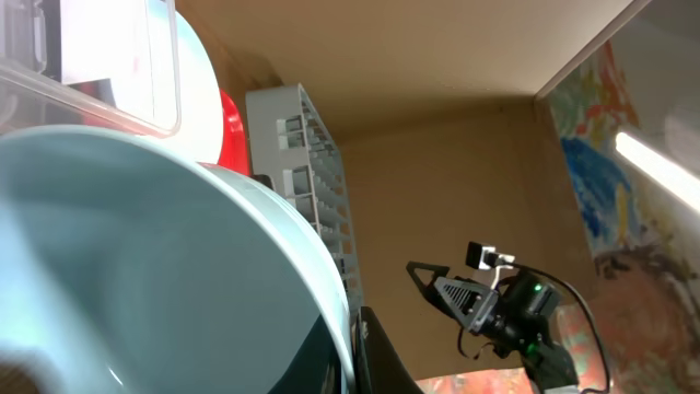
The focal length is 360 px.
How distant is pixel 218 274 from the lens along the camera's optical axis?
0.420 ft

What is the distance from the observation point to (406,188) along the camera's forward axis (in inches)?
44.55

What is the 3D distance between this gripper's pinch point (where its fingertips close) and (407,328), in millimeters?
1059

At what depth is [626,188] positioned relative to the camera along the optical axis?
2508 millimetres

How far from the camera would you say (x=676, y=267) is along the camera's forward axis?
7.922 feet

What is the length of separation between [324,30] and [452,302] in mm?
490

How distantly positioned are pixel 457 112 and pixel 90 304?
3.584 ft

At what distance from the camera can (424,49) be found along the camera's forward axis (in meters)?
0.739

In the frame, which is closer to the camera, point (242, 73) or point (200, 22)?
point (200, 22)

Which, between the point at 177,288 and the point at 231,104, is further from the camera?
the point at 231,104

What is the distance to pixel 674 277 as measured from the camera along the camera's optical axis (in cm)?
241.4

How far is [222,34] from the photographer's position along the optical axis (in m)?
0.570

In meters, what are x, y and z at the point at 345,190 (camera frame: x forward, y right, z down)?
(1.094, -0.016, -0.023)

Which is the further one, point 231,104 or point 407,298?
point 407,298

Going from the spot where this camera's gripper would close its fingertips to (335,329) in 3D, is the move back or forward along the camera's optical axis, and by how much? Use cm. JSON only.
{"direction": "back", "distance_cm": 2.5}

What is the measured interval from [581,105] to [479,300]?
9.039 feet

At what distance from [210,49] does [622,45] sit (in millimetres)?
3171

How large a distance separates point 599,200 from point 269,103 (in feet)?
8.958

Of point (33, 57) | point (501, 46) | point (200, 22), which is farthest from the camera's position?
point (501, 46)

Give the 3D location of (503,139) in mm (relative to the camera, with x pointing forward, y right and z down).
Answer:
(1132, 491, -188)

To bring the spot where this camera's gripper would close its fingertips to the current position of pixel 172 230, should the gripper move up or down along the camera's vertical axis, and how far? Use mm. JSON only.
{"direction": "up", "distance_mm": 22}

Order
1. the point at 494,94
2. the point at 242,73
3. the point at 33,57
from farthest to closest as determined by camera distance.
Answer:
the point at 494,94
the point at 242,73
the point at 33,57

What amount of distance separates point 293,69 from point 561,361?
0.688 m

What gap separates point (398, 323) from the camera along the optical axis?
107.9 cm

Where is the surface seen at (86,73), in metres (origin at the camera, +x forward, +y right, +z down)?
(0.229, -0.172, -0.081)

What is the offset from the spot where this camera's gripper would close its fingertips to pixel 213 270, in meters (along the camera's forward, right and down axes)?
(0.033, -0.049, -0.007)

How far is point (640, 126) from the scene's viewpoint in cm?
257.5
